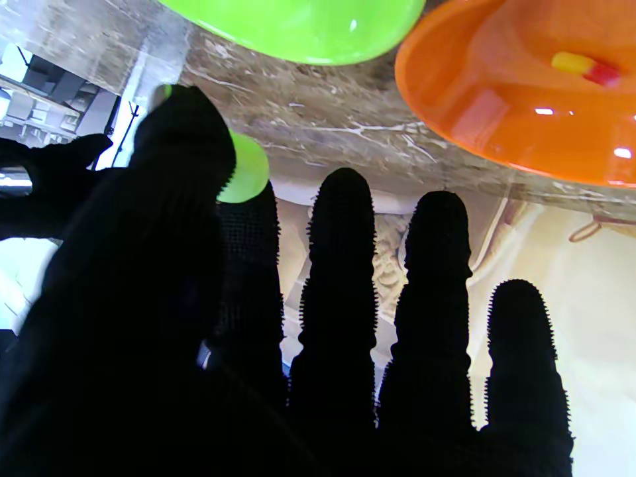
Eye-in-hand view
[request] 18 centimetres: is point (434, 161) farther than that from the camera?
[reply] yes
